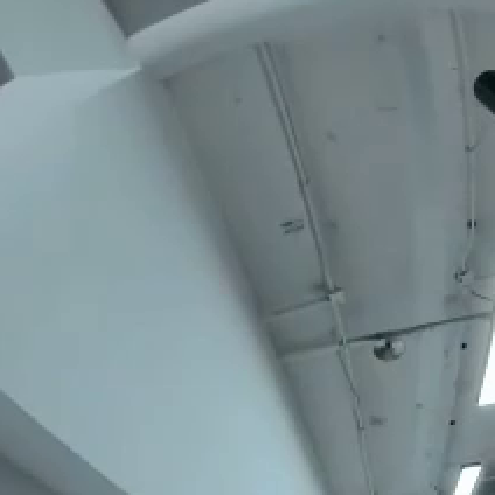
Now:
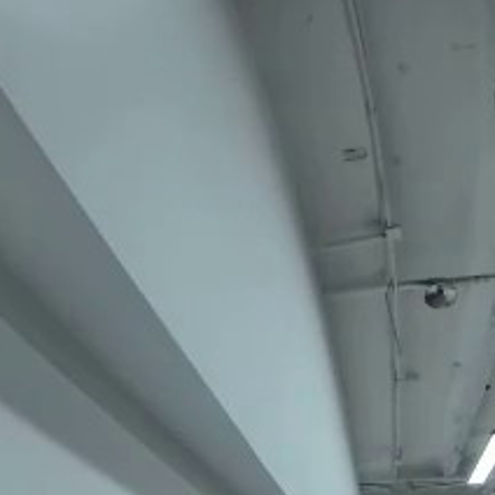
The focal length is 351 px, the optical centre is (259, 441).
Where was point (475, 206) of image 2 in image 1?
[414, 258]
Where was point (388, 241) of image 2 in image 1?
[333, 304]
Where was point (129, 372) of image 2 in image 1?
[70, 492]
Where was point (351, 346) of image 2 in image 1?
[312, 401]
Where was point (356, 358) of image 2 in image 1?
[318, 412]
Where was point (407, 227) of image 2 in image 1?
[350, 288]
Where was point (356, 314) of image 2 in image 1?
[312, 372]
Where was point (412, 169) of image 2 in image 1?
[350, 231]
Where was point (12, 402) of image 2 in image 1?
out of view
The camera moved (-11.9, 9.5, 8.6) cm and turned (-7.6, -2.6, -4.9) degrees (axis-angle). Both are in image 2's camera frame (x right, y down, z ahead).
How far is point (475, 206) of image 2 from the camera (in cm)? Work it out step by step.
In image 1: (414, 258)
Lens distortion: too large to triangulate
Estimated depth ≈ 171.3 cm
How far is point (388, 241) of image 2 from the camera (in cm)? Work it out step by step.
In image 1: (333, 304)
Lens distortion: too large to triangulate
Estimated depth ≈ 171.5 cm
